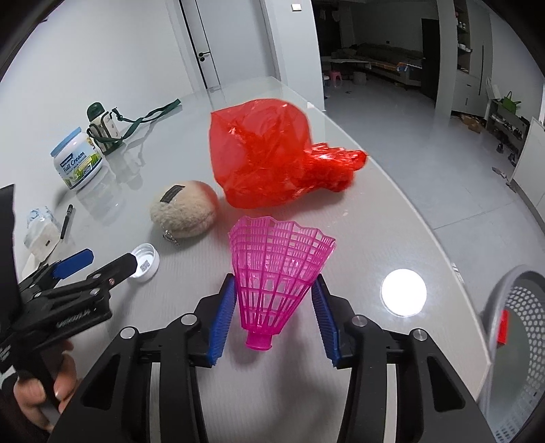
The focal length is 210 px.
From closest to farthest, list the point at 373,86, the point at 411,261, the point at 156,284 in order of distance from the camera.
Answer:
the point at 411,261, the point at 156,284, the point at 373,86

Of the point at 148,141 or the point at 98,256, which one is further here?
the point at 148,141

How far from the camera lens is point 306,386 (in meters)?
0.105

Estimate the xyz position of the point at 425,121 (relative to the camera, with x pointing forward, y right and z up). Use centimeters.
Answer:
(178.6, 186.3, 136.0)

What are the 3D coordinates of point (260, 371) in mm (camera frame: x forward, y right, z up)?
(115, -9, -91)

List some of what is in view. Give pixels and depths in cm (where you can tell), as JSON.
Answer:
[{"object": "pink shuttlecock", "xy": [278, 269], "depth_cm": 10.8}, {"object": "plush ball", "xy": [184, 211], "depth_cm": 16.9}, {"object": "milk powder tub", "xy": [78, 163]}, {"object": "strapped bottle", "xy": [102, 131]}, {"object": "red plastic bag", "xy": [268, 163], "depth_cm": 14.2}, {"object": "grey perforated bin", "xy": [511, 340]}]

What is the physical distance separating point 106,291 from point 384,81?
5.117 meters

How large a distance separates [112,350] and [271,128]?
5.96 inches

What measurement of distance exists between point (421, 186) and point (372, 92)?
2461 millimetres

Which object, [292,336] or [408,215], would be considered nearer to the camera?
[292,336]

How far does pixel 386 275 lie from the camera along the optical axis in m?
0.141

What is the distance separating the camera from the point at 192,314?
0.257ft

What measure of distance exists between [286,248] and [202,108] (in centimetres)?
59.5

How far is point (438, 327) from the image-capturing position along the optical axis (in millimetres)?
106

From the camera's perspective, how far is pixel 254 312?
10.7 cm

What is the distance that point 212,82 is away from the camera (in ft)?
5.942

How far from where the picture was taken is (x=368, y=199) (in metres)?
0.191

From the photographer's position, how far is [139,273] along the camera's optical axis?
176 mm
